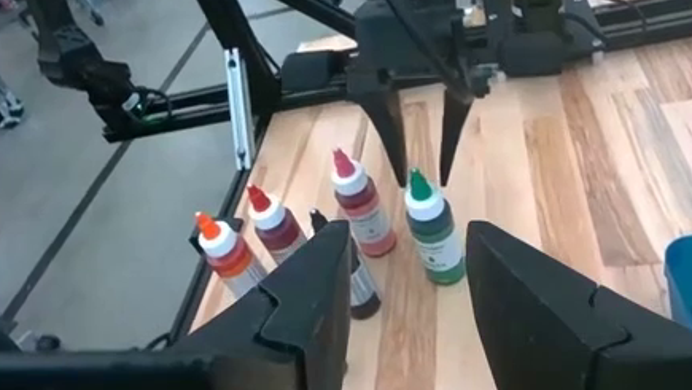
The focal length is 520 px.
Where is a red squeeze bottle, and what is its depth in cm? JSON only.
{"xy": [279, 230], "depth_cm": 42.8}
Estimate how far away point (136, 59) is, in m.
3.304
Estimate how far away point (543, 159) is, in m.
0.500
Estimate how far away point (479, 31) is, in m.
0.680
